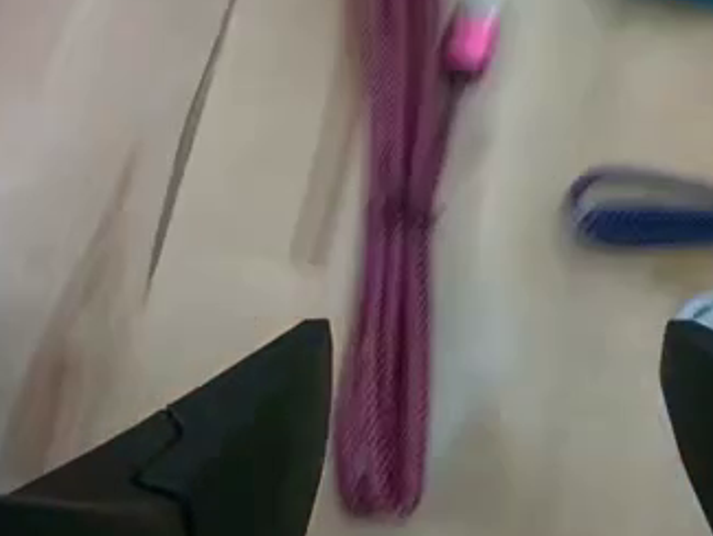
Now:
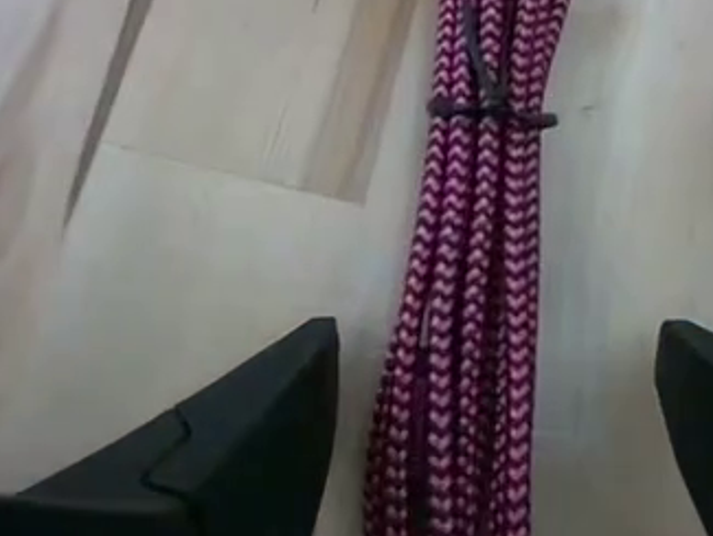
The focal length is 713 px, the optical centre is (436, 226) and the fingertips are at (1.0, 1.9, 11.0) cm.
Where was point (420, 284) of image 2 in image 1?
[360, 319]
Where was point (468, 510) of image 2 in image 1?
[392, 449]
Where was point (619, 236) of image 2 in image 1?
[486, 283]
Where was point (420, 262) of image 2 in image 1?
[360, 306]
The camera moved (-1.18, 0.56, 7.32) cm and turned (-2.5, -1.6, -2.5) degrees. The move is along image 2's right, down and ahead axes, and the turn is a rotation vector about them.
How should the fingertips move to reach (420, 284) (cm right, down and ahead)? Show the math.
In image 1: (360, 319)
Lens distortion: small
Without the rotation = (360, 319) rotated by (2.5, 1.6, 2.5) degrees = (377, 284)
Parallax in x = 377 - 420 = -43 px
Pixels from centre = 377 - 436 = -59 px
Depth = (focal length * move right - pixels from centre * move ahead) / parallax = (713 * (-1.18) - (-59) * 7.32) / (-43) = (-841.34 - (-431.88)) / (-43) = -409.46 / (-43) = 9.5 cm
Right of the camera = (x - centre x) * depth / focal length = (420 - 436) * 9.5 / 713 = -0.2 cm
Down from the camera = (y - centre y) * depth / focal length = (284 - 226) * 9.5 / 713 = 0.8 cm
From the fingertips = (right, down, depth) - fingertips = (-0.2, 0.8, 9.5) - (1.0, 1.9, 11.0) = (-1.2, -1.1, -1.5) cm
Would closing now pinch that exact spot? maybe
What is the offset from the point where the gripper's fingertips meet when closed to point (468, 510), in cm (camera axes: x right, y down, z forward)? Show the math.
In image 1: (392, 449)
Lens distortion: small
Without the rotation = (392, 449) rotated by (2.5, 1.6, 2.5) degrees = (404, 413)
Parallax in y = 413 - 510 = -97 px
Pixels from centre = 413 - 226 = 187 px
Depth = (focal length * move down - pixels from centre * move ahead) / parallax = (713 * 0.56 - 187 * 7.32) / (-97) = (399.28 - 1368.84) / (-97) = -969.56 / (-97) = 10.0 cm
Right of the camera = (x - centre x) * depth / focal length = (468 - 436) * 10.0 / 713 = 0.4 cm
Down from the camera = (y - centre y) * depth / focal length = (510 - 226) * 10.0 / 713 = 4.0 cm
From the fingertips = (right, down, depth) - fingertips = (0.4, 4.0, 10.0) - (1.0, 1.9, 11.0) = (-0.6, 2.1, -1.0) cm
Would closing now pinch that exact spot? maybe
